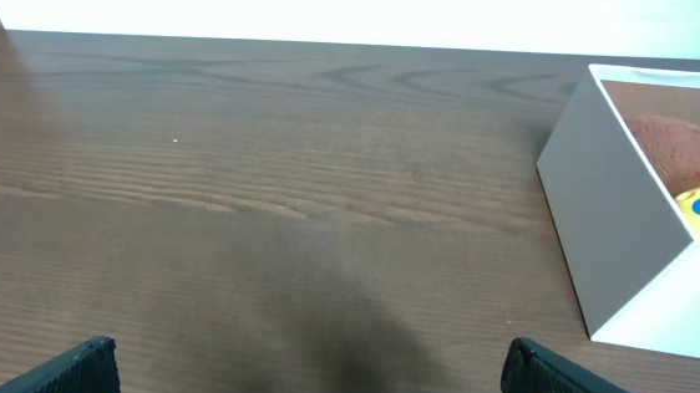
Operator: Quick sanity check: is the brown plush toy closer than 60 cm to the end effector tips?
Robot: Yes
